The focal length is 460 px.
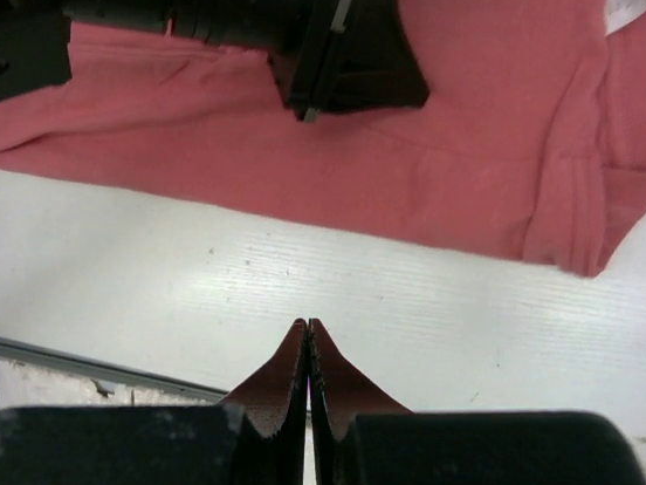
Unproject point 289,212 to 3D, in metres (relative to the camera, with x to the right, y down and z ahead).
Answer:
(-0.024, -0.021, 0.335)

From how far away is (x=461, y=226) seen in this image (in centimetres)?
30.0

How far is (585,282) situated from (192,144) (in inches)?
11.29

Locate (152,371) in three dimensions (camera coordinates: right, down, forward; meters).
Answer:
(-0.149, 0.113, 0.392)

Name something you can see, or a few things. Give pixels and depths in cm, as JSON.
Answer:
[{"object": "small white neck label", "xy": [629, 1], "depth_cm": 25.8}]

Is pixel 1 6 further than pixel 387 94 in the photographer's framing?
No

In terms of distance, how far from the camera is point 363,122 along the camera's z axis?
1.017ft

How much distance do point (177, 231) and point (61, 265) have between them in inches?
5.13

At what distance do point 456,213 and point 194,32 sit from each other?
18.7 cm

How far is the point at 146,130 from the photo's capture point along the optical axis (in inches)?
14.21

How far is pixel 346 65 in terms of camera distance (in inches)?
9.76

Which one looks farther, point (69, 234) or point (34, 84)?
point (69, 234)

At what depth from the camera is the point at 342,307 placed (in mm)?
333

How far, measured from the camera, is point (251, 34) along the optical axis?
8.29 inches

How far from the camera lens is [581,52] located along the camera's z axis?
0.267m

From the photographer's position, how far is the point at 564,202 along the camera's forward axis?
27.8 cm

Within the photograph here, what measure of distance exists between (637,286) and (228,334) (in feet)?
0.925
